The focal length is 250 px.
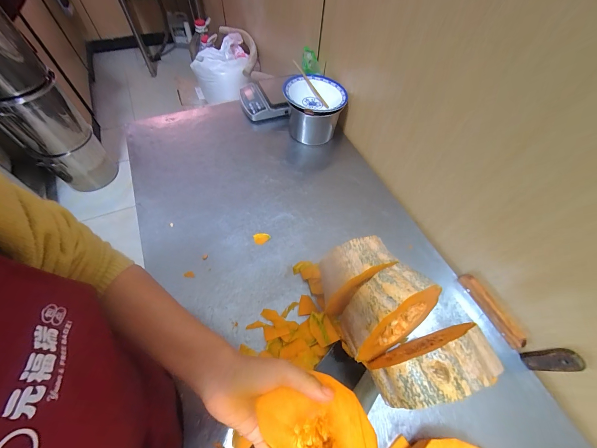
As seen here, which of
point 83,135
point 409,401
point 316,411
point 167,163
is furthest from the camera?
point 83,135

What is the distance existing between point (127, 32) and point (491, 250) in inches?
113.53

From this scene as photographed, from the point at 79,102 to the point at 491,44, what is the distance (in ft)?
7.174

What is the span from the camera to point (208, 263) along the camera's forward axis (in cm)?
53.1

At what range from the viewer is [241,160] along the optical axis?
0.679 metres

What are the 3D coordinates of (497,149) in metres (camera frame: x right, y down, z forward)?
(0.324, -0.121, 0.409)

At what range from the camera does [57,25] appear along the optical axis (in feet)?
5.647

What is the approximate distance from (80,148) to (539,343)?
1940 mm

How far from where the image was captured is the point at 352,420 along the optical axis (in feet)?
0.709

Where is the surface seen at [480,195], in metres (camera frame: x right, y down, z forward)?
(0.332, -0.052, 0.457)

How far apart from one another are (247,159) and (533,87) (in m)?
0.568

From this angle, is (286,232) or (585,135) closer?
(585,135)

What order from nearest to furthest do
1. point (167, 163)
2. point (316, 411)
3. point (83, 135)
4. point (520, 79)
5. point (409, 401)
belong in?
point (316, 411), point (409, 401), point (520, 79), point (167, 163), point (83, 135)

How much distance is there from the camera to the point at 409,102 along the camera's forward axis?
53.3cm

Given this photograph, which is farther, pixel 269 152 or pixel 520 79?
pixel 269 152

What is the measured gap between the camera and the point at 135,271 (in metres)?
0.319

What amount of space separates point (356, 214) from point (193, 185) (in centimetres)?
41.2

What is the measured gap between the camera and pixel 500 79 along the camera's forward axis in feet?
1.233

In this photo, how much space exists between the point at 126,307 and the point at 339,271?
11.26 inches

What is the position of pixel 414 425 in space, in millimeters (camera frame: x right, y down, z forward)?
(188, 325, 405)

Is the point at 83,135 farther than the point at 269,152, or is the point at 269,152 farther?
the point at 83,135

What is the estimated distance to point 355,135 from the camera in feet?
2.392

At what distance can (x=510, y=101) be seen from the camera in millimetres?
372
